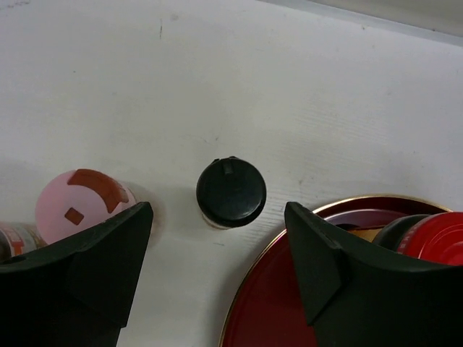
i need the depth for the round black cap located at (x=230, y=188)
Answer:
Approximately 0.164 meters
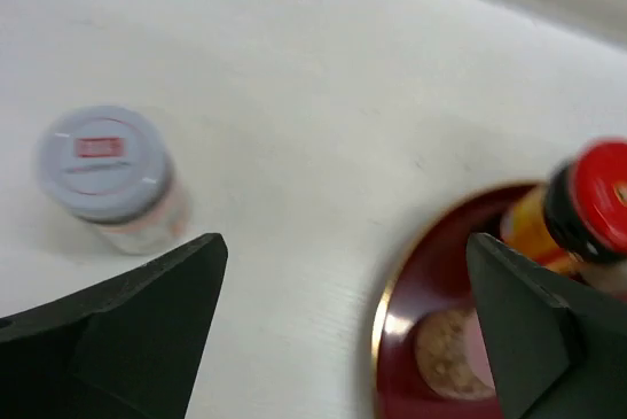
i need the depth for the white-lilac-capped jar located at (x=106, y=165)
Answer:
Approximately 0.233 meters
